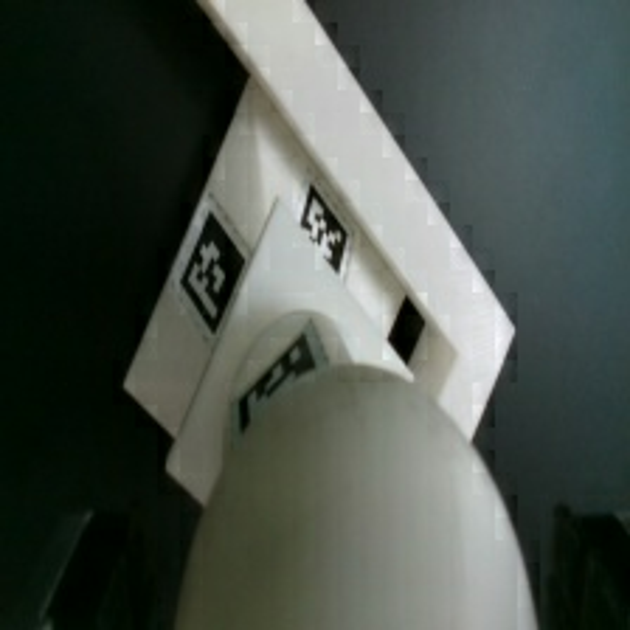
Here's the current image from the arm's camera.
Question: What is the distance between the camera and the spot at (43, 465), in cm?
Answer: 17.9 centimetres

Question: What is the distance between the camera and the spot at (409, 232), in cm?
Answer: 17.1 centimetres

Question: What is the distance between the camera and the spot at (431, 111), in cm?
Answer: 20.0 centimetres

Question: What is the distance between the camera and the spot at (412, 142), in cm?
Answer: 19.9 centimetres

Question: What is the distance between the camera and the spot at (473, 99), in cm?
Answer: 20.4 centimetres

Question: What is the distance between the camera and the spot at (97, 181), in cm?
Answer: 17.1 centimetres

